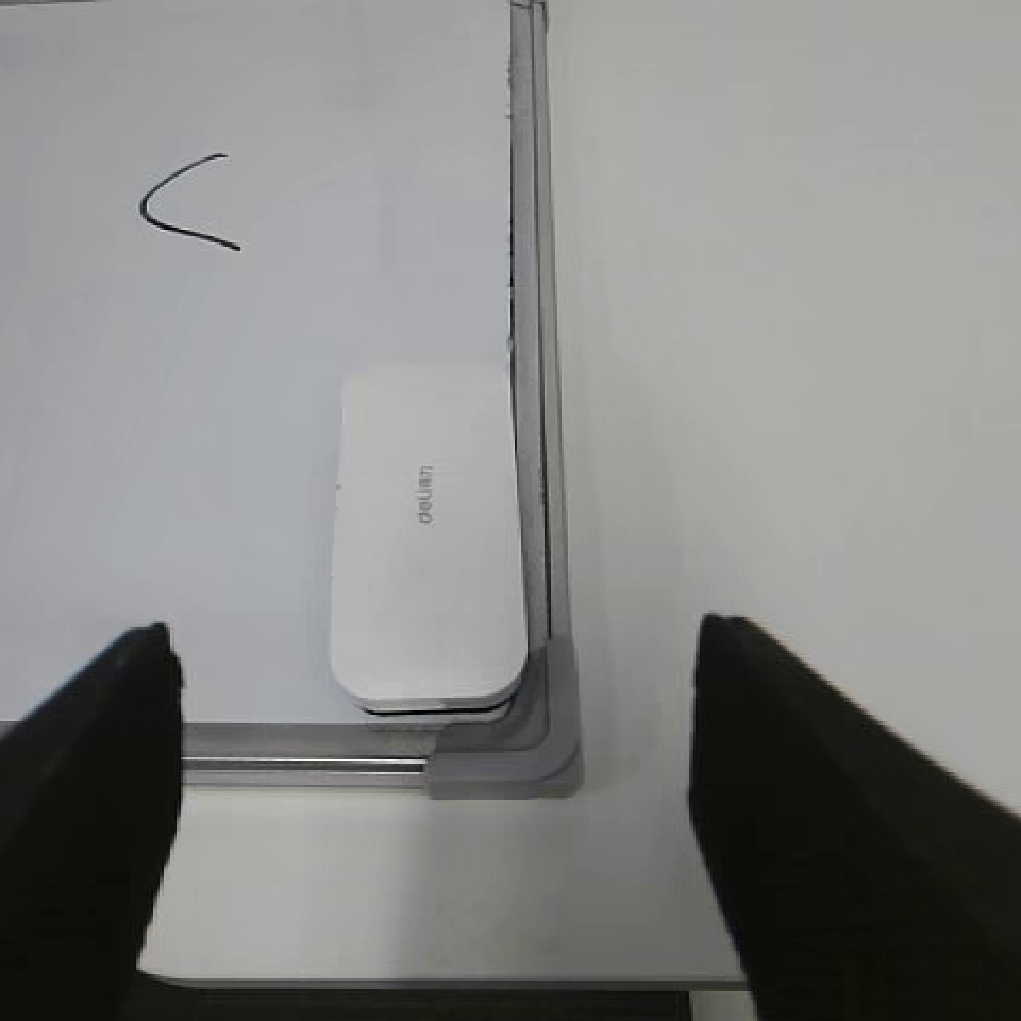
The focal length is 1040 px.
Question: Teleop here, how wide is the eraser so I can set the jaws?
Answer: around 6.3 cm

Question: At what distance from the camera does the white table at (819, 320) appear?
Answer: around 42.9 cm

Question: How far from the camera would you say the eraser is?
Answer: around 35.2 cm

